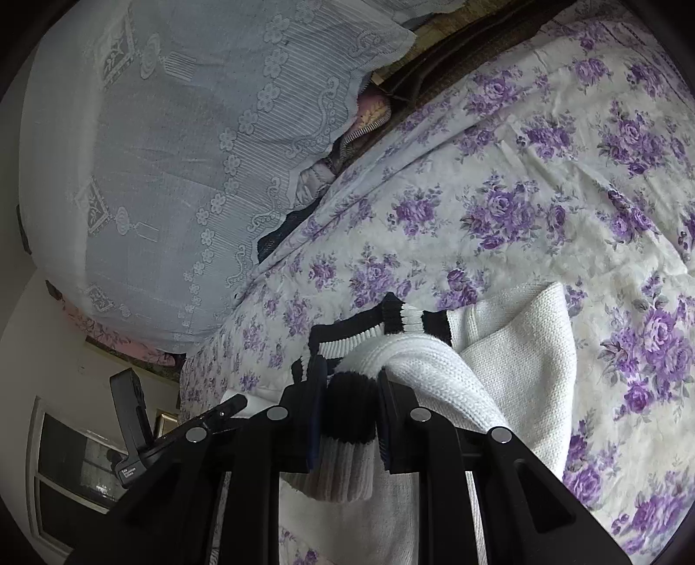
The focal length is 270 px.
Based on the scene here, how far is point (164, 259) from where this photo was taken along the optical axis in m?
0.626

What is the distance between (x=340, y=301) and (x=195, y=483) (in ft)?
0.973

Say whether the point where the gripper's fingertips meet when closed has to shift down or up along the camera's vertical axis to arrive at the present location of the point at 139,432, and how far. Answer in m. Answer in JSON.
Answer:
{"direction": "down", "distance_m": 0.088}

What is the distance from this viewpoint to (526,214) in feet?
0.550

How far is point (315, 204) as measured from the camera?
51.5cm

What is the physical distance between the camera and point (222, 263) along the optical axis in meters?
0.659

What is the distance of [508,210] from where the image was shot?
18.1 cm

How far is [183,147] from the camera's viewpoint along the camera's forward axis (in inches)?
15.74

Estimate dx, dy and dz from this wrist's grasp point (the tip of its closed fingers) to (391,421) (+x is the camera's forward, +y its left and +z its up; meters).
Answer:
(-0.054, -0.012, -0.002)

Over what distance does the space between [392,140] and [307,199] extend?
23.5cm

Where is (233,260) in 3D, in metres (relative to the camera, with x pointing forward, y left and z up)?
(0.653, 0.304, 0.093)

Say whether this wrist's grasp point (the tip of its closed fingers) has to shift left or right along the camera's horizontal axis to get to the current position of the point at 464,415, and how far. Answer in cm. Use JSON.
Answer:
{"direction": "right", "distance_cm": 4.5}

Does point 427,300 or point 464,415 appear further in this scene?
point 427,300

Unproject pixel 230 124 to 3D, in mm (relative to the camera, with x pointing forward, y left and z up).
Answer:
(368, 210, 302)

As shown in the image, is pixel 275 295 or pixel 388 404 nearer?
pixel 388 404

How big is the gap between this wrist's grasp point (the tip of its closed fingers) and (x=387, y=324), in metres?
0.118

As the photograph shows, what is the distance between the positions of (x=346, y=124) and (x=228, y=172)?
0.847 feet

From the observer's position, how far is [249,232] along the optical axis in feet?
1.936

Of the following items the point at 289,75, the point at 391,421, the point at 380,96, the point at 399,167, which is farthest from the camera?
the point at 380,96

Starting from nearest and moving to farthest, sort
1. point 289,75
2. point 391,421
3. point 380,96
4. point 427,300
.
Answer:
point 391,421 < point 427,300 < point 289,75 < point 380,96

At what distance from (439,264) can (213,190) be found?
19.76 inches

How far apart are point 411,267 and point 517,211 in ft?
0.388

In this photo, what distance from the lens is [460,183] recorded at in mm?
216

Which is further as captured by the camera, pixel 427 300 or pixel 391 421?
pixel 427 300

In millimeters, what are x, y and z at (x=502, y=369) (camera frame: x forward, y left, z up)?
(140, -93, -45)

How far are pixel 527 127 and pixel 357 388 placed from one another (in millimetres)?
249

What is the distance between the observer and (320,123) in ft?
1.205
